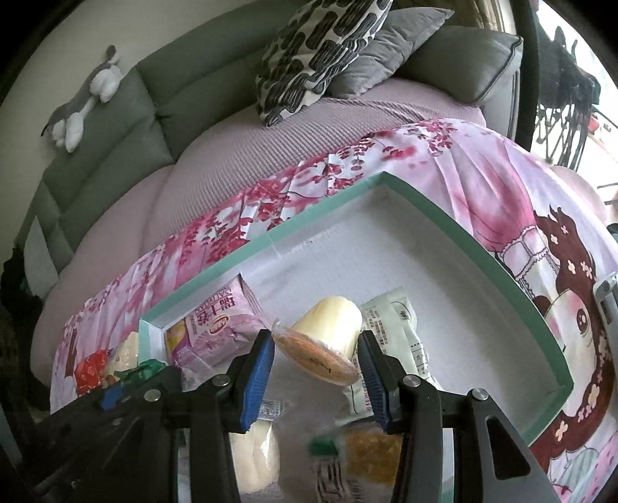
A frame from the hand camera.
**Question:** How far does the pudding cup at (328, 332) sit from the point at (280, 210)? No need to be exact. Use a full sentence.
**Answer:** The point at (280, 210) and the pudding cup at (328, 332) sit about 181 mm from each other.

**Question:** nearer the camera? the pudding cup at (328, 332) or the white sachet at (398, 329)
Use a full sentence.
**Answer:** For the pudding cup at (328, 332) versus the white sachet at (398, 329), closer to the camera is the pudding cup.

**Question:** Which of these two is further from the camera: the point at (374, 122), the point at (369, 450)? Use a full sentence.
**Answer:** In terms of distance to the camera, between the point at (374, 122) and the point at (369, 450) the larger belongs to the point at (374, 122).

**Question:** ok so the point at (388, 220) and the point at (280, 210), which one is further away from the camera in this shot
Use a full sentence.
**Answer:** As for the point at (388, 220) and the point at (280, 210), the farther away is the point at (280, 210).

